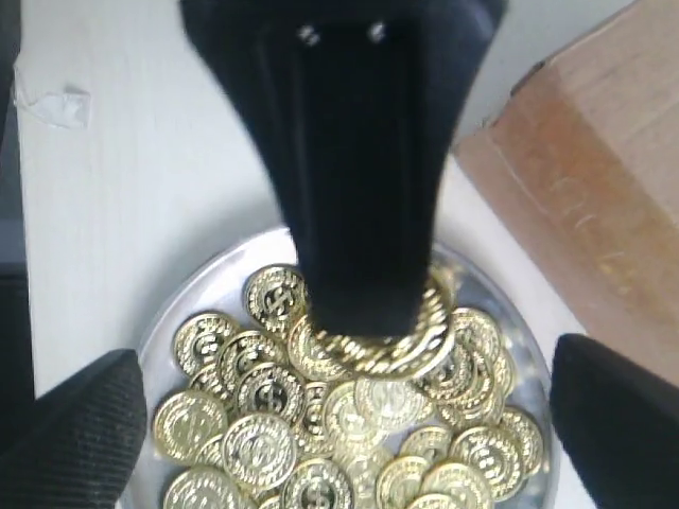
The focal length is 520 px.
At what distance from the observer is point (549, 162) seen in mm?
210

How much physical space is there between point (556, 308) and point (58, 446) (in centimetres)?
24.8

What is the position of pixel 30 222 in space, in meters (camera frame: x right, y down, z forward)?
(-0.155, -0.006, 0.267)

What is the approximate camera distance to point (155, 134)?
0.281 meters

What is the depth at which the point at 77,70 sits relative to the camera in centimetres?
28.5

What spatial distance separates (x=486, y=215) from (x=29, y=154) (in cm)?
24.3

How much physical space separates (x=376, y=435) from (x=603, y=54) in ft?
0.621

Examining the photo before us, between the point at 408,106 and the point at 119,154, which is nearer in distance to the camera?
the point at 408,106

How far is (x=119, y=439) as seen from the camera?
0.353 feet

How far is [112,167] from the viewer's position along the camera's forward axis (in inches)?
10.85

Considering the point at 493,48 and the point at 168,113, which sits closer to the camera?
the point at 168,113

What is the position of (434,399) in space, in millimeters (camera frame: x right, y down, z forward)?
(47, 81, 257)

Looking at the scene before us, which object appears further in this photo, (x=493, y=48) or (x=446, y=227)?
(x=493, y=48)

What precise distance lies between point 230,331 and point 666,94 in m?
0.208

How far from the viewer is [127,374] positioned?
0.111m

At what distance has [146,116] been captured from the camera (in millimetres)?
283

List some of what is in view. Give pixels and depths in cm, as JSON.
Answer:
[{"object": "box", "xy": [593, 179], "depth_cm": 19.5}, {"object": "plate", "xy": [208, 292], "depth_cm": 25.9}]

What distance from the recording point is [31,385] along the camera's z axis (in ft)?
0.825
